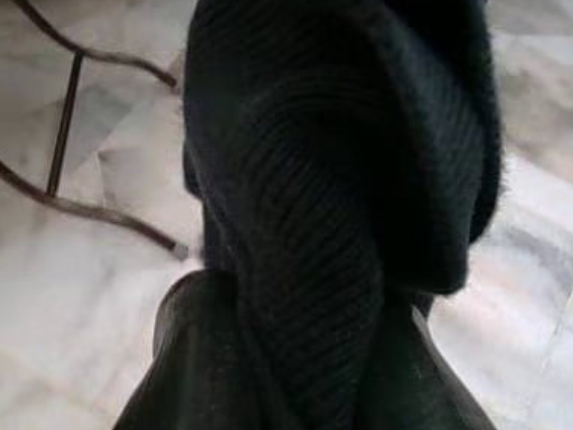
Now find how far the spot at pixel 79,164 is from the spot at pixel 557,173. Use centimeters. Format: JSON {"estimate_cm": 81.6}
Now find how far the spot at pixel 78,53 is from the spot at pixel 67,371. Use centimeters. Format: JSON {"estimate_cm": 59.5}
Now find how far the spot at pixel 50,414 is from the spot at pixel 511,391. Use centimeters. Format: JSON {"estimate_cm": 60.2}
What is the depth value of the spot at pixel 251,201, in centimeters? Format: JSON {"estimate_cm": 6.0}
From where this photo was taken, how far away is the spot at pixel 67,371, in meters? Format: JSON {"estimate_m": 0.805}
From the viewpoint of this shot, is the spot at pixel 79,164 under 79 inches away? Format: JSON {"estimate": true}
